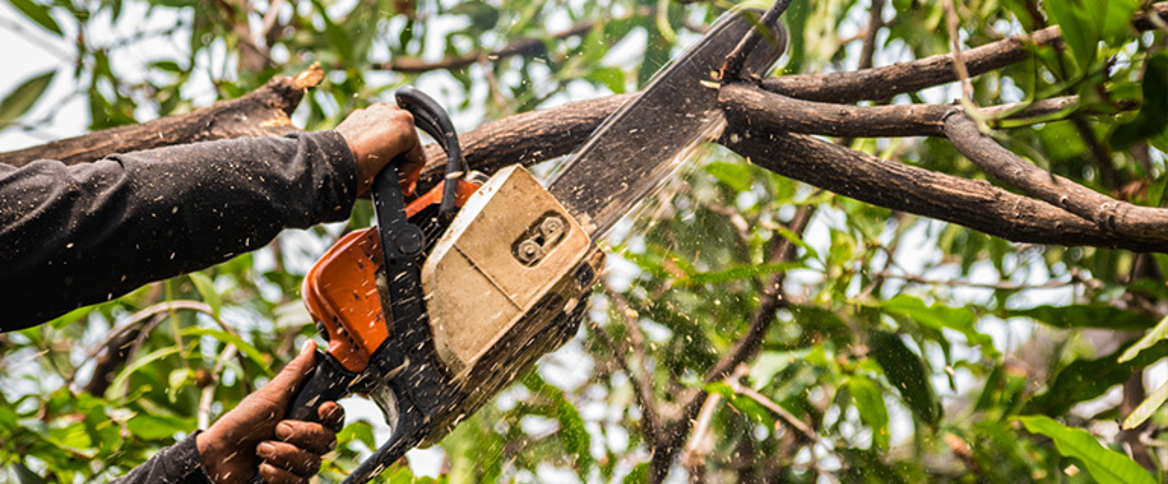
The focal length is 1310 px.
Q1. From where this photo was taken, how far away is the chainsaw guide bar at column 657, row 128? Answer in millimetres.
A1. 1277 mm

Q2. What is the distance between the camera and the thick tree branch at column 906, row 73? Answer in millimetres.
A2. 1223 mm

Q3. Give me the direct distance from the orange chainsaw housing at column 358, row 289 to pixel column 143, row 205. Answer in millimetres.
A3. 214 mm

